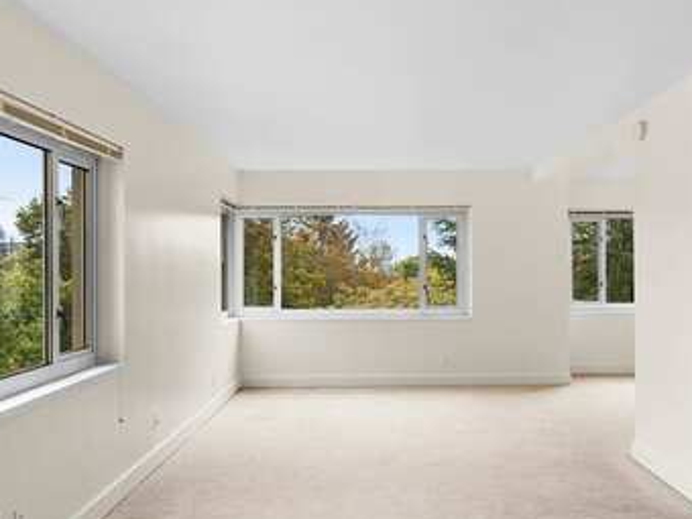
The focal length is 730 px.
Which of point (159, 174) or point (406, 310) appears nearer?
point (159, 174)

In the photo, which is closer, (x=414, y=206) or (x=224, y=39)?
(x=224, y=39)

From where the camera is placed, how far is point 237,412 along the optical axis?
6.39 metres

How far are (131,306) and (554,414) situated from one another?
377 cm

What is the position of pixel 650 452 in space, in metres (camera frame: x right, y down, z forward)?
(1.89, 1.20, 4.49)

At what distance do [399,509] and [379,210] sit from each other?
4.40 meters

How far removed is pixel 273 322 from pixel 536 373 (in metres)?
2.82

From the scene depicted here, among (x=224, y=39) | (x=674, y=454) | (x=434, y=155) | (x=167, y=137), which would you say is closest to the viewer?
(x=224, y=39)

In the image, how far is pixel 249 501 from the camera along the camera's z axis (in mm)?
3923

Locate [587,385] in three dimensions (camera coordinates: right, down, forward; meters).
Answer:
(2.49, 1.30, 7.47)

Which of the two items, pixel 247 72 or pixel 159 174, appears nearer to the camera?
pixel 247 72

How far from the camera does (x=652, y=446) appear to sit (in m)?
4.47

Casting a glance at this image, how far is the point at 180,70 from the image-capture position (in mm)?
3735

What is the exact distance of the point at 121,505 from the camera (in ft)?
12.6

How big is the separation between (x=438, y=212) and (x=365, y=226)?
80cm

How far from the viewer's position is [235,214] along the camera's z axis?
25.4 feet

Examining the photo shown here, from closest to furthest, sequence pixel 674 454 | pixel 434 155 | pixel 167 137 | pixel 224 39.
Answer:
pixel 224 39, pixel 674 454, pixel 167 137, pixel 434 155

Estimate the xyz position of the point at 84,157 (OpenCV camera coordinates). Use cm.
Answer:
(-135, -53, 384)

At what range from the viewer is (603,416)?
20.0 ft

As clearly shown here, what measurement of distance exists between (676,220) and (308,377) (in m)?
4.52

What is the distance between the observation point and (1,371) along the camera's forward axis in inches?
119

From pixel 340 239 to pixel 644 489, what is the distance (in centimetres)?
449

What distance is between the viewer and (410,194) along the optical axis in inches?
304
